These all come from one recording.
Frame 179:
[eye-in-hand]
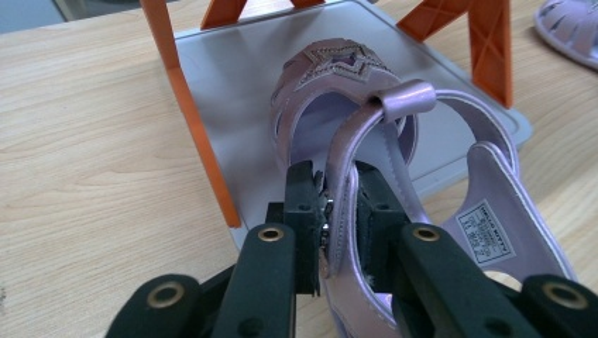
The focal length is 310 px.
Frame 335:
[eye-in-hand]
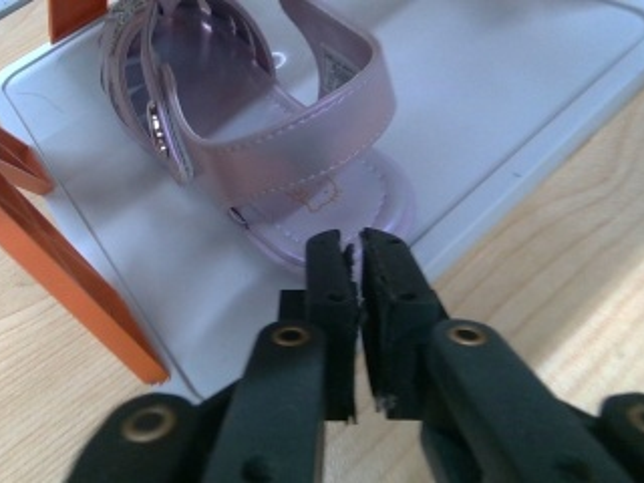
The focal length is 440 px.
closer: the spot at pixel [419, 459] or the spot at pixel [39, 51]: spot at pixel [419, 459]
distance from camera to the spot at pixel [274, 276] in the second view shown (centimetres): 15
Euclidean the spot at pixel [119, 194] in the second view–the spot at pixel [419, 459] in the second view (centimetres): 15
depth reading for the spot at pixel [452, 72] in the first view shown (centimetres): 28
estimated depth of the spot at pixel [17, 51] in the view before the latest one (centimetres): 30
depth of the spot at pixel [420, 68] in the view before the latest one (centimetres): 28
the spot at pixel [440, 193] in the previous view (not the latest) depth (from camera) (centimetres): 21
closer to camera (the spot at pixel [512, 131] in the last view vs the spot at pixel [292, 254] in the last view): spot at pixel [292, 254] in the last view
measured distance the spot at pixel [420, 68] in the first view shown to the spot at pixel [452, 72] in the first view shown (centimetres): 3
